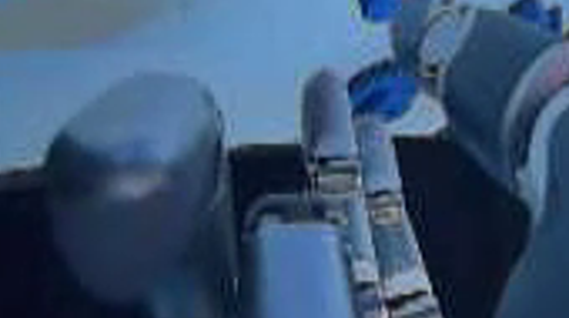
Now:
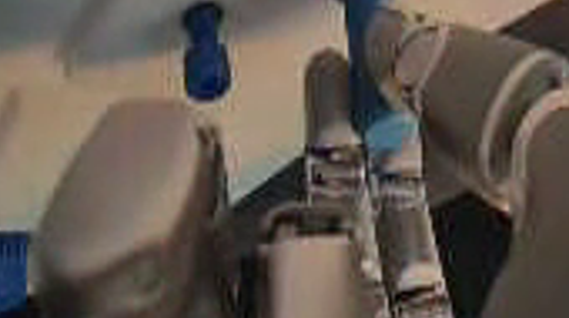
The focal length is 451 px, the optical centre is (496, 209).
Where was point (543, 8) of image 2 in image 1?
out of view
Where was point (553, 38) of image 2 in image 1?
out of view
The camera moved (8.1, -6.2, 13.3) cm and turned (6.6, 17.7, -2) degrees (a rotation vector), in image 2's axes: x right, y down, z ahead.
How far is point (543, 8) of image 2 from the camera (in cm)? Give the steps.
In image 1: out of view, so can't triangulate
Depth by eye: about 22.9 cm
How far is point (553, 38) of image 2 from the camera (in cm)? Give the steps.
In image 1: out of view, so can't triangulate
Depth by eye: about 27.4 cm
